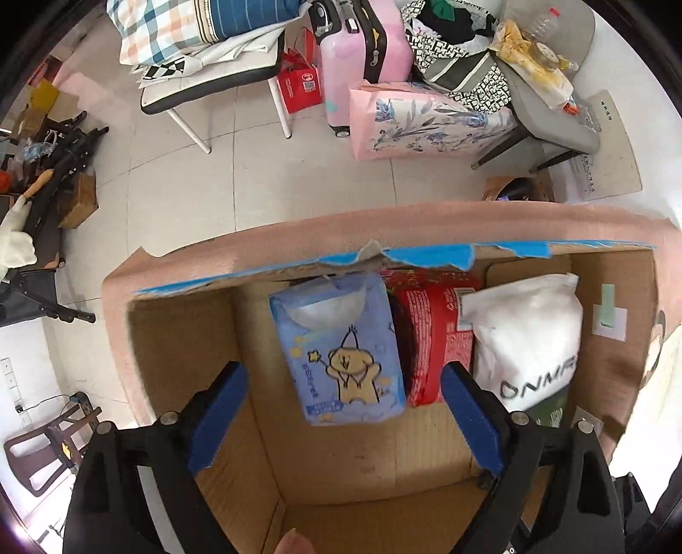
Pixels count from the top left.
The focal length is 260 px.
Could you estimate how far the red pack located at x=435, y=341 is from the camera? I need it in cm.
16.1 cm
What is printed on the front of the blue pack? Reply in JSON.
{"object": "blue pack", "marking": "cartoon animal"}
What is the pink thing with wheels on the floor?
It is a suitcase.
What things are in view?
In view are a cardboard box holding a blue pack, a red pack and a white bag, along with chairs, a pink suitcase, a floral bag, folded fabric and two black and blue gripper fingers.
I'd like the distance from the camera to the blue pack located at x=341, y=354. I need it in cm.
15.5 cm
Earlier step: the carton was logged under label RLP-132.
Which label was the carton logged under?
The carton was logged under label RLP-132.
